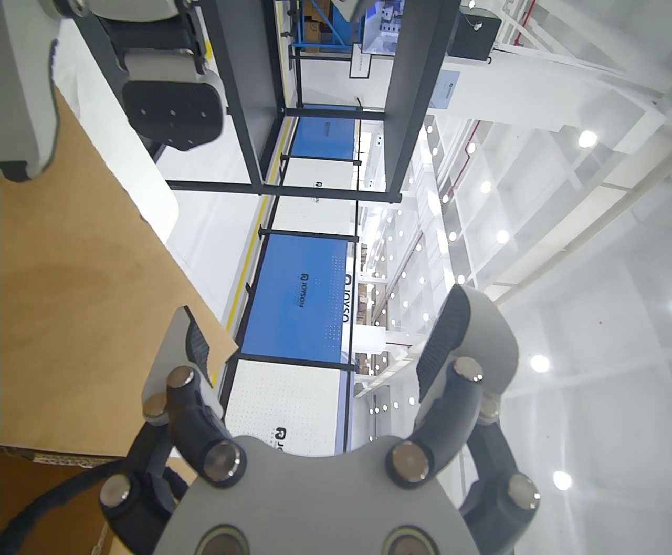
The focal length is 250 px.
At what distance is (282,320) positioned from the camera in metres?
2.481

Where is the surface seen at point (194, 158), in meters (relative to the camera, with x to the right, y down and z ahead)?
(-0.777, -0.761, 1.527)

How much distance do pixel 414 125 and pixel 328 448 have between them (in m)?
2.227

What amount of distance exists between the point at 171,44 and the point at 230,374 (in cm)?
246.2

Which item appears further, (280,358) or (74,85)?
(280,358)

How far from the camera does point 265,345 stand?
7.859 ft

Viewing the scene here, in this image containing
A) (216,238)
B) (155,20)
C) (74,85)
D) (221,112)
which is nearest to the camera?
(155,20)

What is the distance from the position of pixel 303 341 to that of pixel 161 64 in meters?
2.368

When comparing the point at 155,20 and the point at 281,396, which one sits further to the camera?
the point at 281,396

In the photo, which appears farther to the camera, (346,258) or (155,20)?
(346,258)

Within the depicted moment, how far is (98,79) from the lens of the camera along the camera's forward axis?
29.2 cm

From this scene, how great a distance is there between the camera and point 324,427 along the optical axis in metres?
2.070

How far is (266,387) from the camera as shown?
2224mm

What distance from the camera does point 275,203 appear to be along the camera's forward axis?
3032 millimetres

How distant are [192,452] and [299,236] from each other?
285.7cm

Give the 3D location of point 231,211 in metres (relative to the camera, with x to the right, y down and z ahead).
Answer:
(-0.758, -0.591, 2.121)

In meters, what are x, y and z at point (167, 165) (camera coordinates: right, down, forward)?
(-0.809, -0.619, 1.308)

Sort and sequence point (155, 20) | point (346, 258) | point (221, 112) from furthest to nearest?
1. point (346, 258)
2. point (221, 112)
3. point (155, 20)

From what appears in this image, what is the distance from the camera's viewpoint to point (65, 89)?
25.7cm

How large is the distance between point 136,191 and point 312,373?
2121 mm

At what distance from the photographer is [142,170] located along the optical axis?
15.29 inches

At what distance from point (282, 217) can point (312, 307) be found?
3.761 feet

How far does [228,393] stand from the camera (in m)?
2.206
